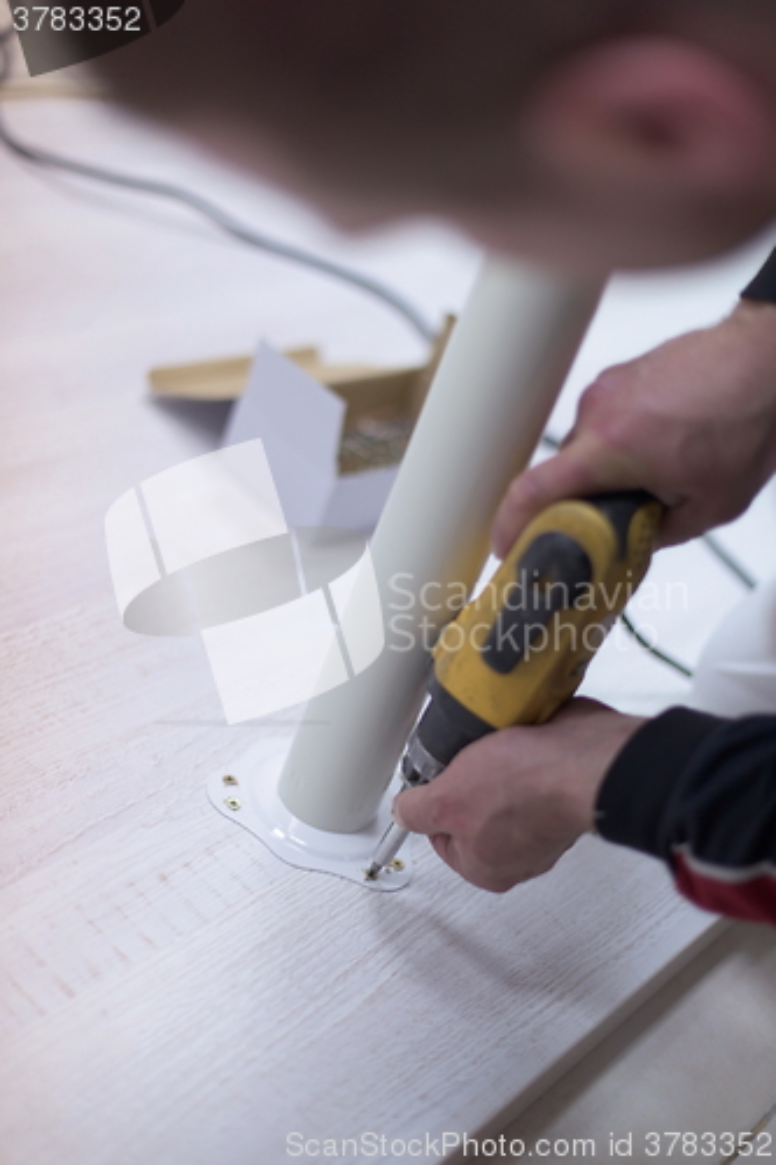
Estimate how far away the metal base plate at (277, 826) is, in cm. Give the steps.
Opposite edges: (212, 775), (408, 884)
Actual size ≈ 11.6 cm
Size in the image = sqrt((408 - 212)^2 + (884 - 775)^2) = 224 px
Focal length ≈ 1030 px
Depth = focal length * actual size / size in the image = 1030 * 11.6 / 224 = 53.3 cm
